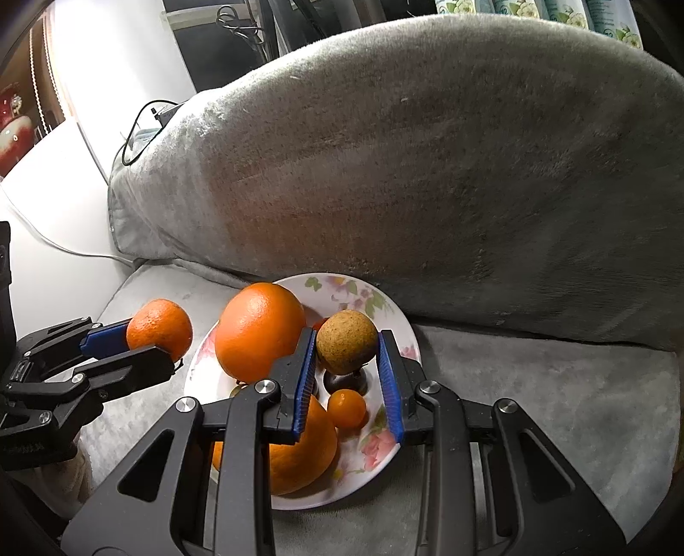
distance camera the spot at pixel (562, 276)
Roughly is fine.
113 mm
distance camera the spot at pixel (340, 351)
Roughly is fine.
104 mm
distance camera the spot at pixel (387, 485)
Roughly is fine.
116 mm
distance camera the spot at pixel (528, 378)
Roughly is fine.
132 mm
